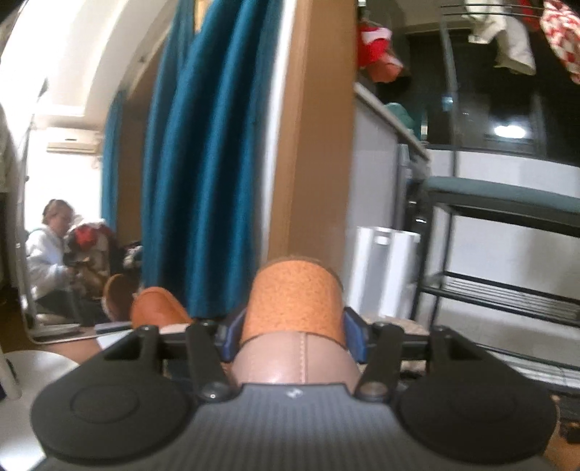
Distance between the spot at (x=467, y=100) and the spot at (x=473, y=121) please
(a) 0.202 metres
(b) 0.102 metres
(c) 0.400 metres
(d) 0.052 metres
(a) 0.202 metres
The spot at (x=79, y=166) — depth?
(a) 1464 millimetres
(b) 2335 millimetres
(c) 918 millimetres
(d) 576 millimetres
(b) 2335 millimetres
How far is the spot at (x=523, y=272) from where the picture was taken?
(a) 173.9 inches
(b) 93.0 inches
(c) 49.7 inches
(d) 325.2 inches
(c) 49.7 inches
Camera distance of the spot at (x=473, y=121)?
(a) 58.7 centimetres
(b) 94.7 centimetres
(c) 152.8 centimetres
(c) 152.8 centimetres
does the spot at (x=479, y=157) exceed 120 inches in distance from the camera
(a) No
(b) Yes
(a) No
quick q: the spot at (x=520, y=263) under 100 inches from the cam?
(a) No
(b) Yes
(b) Yes
